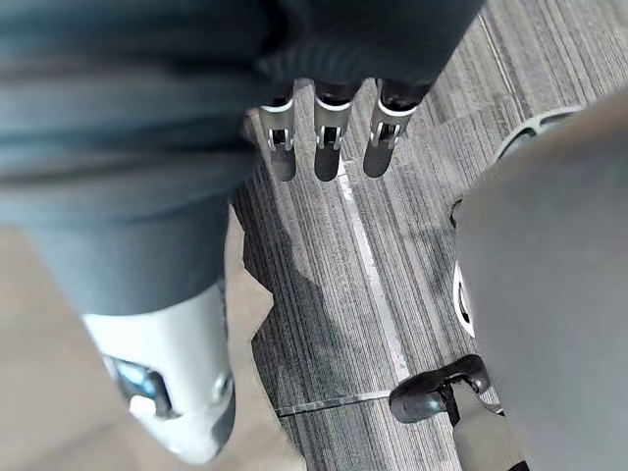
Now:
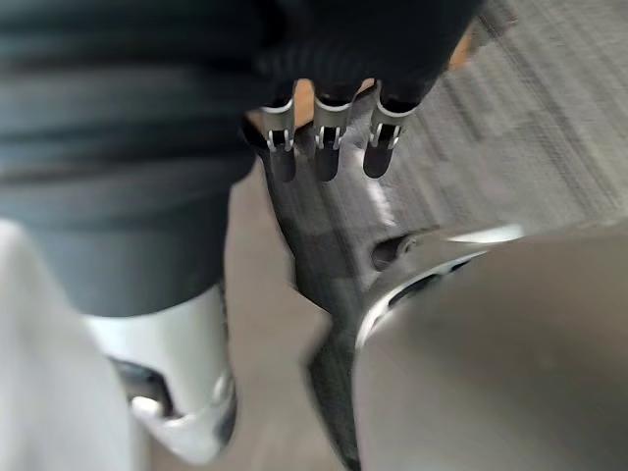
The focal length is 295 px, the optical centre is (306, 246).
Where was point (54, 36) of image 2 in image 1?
on the gripper
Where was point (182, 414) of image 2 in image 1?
on the gripper
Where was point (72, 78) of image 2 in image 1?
on the gripper
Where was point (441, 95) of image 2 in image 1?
hidden
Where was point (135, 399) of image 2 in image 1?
on the gripper
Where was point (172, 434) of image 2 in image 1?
on the gripper
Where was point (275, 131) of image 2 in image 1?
on the gripper
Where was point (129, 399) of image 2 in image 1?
on the gripper
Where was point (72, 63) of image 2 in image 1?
on the gripper
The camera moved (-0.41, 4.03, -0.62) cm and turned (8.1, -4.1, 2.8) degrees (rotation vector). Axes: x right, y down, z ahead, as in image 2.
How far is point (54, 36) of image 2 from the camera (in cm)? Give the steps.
Same point in image 1: it moves with the camera, so can't triangulate
Depth ≈ 4.0 cm
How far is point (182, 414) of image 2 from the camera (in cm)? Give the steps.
Same point in image 1: it moves with the camera, so can't triangulate
Depth ≈ 9.6 cm
